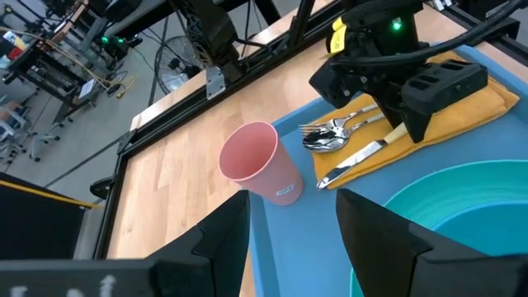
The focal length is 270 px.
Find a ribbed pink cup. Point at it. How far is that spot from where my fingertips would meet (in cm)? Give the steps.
Where the fingertips would meet: pixel (291, 198), depth ≈ 11.0 cm
Ribbed pink cup: pixel (259, 151), depth ≈ 34.7 cm
Forward = object depth - fingertip depth = 34.7 - 11.0 = 23.7 cm
Right of the fingertips ≈ -1.9 cm
Down from the fingertips ≈ -1.9 cm
Distance = sqrt(forward^2 + right^2 + down^2) = sqrt(23.7^2 + (-1.9)^2 + (-1.9)^2) = 23.9 cm
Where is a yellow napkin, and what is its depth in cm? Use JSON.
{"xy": [479, 108], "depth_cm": 29.5}
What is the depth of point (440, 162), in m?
0.299
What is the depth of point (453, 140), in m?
0.303
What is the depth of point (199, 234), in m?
0.069
